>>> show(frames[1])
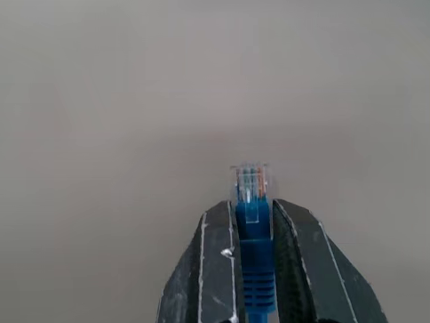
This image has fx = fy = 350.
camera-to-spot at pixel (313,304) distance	60 millimeters
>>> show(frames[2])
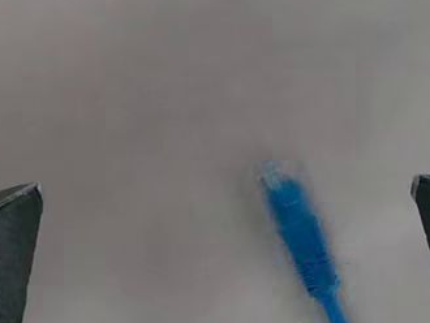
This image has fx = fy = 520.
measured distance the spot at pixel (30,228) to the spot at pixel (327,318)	83 millimeters
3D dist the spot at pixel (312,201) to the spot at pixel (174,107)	47 millimeters
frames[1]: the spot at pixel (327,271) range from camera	66 millimeters
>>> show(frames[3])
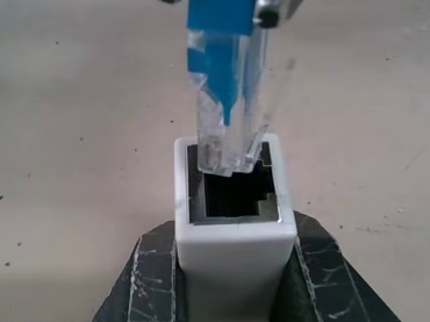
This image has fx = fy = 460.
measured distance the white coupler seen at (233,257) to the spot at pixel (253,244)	4 millimeters
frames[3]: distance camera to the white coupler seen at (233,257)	73 millimeters
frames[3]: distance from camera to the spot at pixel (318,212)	106 millimeters
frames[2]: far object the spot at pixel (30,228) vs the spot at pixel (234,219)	The spot at pixel (234,219)
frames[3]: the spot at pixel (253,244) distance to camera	72 millimeters
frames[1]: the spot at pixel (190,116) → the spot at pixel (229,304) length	70 millimeters
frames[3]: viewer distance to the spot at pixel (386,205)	108 millimeters
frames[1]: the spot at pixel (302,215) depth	82 millimeters
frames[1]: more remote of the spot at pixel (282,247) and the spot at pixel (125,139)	The spot at pixel (125,139)
